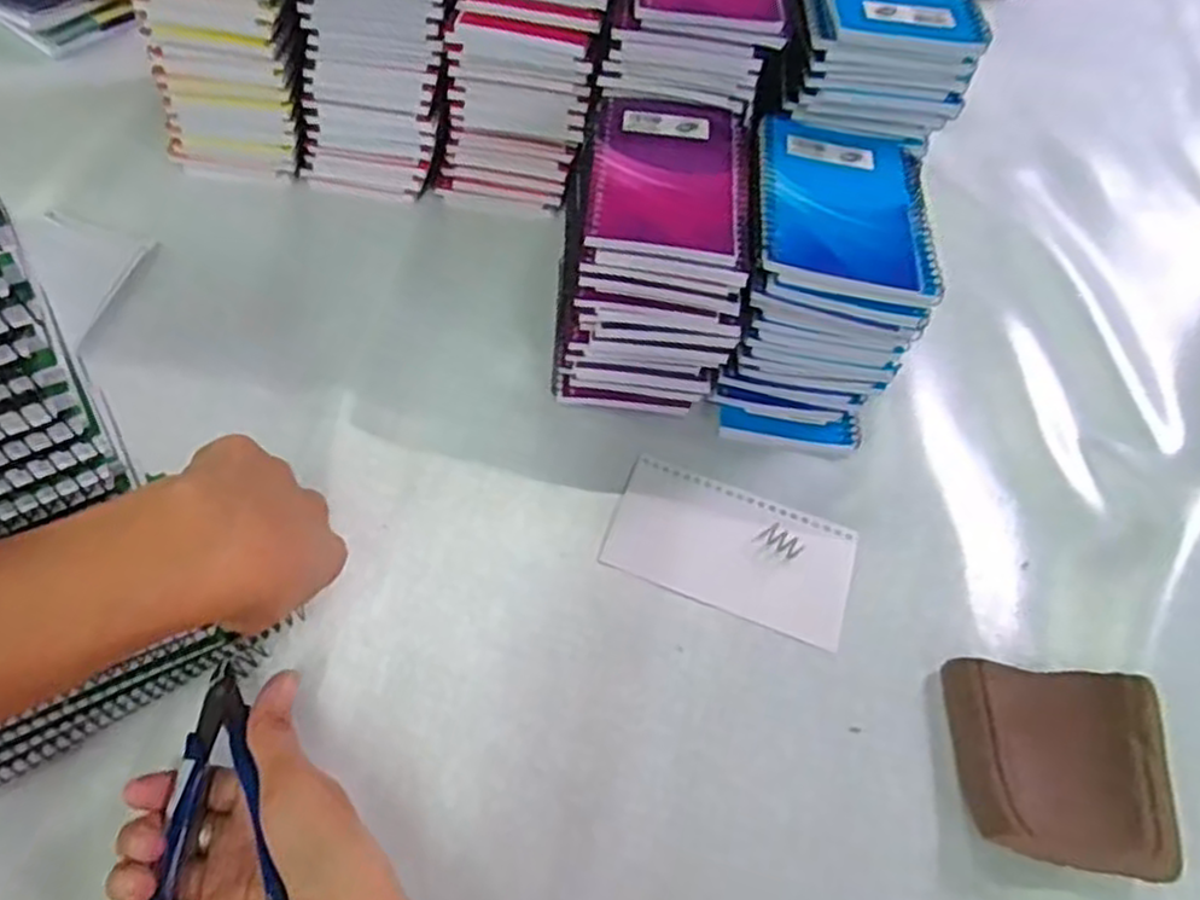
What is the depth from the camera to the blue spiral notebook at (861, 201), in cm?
47.5
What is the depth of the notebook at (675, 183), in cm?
48.2
